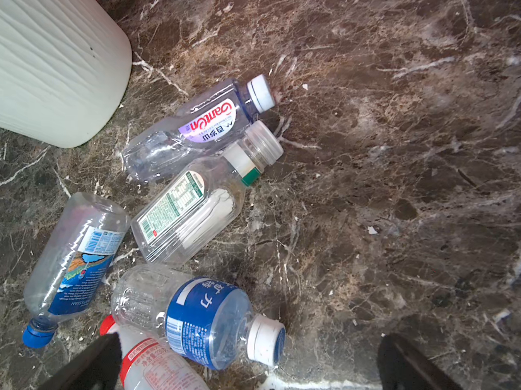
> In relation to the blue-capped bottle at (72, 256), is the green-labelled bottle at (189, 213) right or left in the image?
right
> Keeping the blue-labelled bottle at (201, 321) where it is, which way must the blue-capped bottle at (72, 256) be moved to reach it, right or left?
right
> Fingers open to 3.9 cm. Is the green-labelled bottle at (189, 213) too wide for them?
yes
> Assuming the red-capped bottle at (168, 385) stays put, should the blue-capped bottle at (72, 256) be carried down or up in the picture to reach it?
down
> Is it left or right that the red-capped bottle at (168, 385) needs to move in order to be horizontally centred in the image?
right
